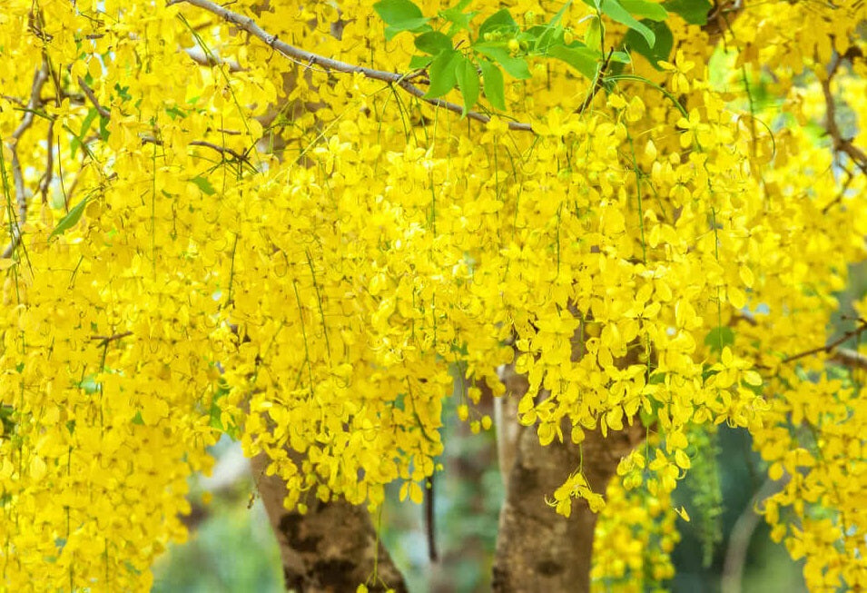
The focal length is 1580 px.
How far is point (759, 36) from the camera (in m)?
2.18
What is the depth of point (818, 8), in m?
2.11
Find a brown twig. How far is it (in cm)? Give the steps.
Location: (205, 145)
Edge pixels: (142, 137), (249, 159)
Apparent span = √((249 - 142)² + (159 - 137)²) = 109 px
True span ≈ 11.5 cm
Distance from the camera = focal length × true span / apparent span = 1580 × 11.5 / 109 = 166.7 cm
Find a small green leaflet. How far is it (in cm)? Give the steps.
Location: (467, 84)
Edge pixels: (465, 58), (465, 116)
Apparent span = 116 - 58 = 58 px
True span ≈ 5.7 cm
Distance from the camera = focal length × true span / apparent span = 1580 × 5.7 / 58 = 155.3 cm
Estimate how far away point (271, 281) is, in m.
1.63
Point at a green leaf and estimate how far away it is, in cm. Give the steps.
Location: (505, 59)
Edge pixels: (478, 44), (529, 75)
Apparent span = √((529 - 478)² + (75 - 44)²) = 60 px
True span ≈ 5.8 cm
Distance from the camera = focal length × true span / apparent span = 1580 × 5.8 / 60 = 152.7 cm
